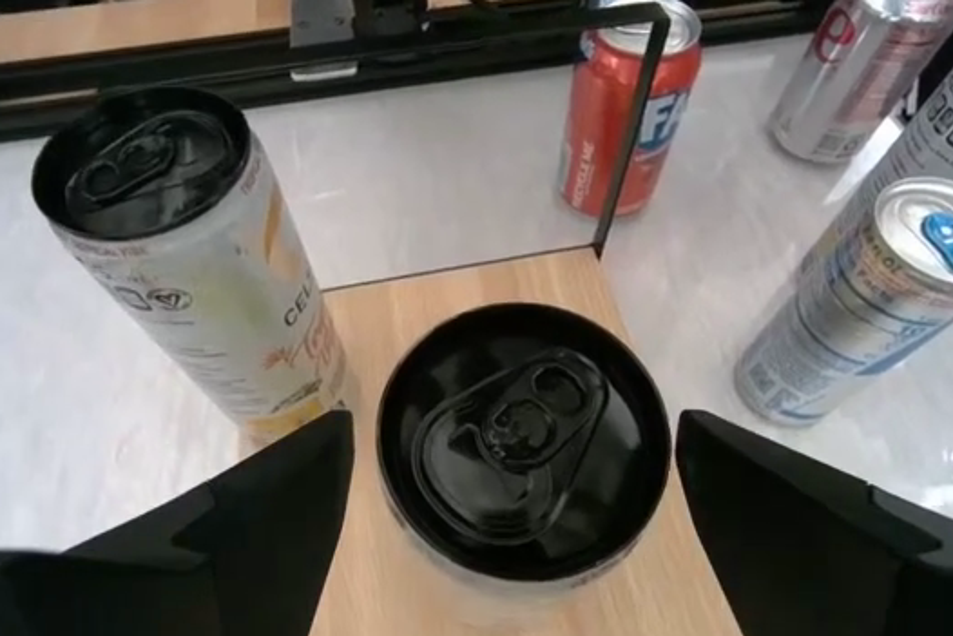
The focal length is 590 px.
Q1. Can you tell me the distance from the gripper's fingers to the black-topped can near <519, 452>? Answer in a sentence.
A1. Measured from the fingertips, the black-topped can near <519, 452> is 4 mm away.

